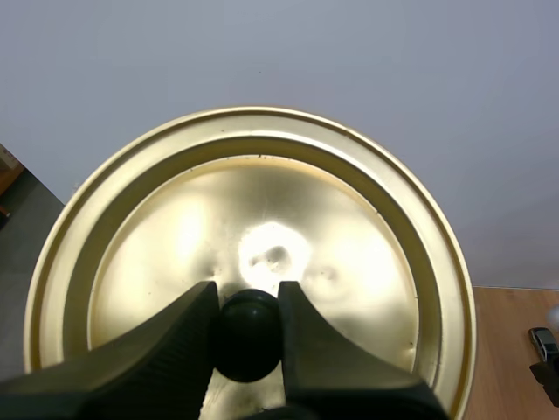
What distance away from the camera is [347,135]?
151 mm

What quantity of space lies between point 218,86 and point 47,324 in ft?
0.820

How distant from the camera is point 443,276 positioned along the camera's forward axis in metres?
0.138

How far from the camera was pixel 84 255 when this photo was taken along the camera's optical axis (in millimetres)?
142

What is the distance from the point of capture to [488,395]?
44.4 cm

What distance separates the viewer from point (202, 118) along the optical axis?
6.05 inches

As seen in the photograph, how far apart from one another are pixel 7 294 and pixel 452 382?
7.400 feet

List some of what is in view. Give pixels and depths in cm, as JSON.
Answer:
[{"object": "lid", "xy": [263, 175], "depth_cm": 15.7}]

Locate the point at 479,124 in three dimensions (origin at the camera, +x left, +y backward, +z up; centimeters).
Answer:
(-18.4, -31.9, 8.0)

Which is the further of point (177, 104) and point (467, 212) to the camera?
point (467, 212)

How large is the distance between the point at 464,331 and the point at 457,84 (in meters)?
0.235

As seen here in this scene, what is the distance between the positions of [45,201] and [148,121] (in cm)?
239.3

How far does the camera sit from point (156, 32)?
0.945 feet

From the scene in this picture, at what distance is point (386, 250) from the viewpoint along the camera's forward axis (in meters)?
0.149

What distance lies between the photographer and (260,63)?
0.981 ft

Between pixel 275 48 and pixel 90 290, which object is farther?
pixel 275 48

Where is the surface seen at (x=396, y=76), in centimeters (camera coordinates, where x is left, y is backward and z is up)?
(-9.6, -29.3, 11.5)

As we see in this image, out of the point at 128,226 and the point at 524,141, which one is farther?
the point at 524,141
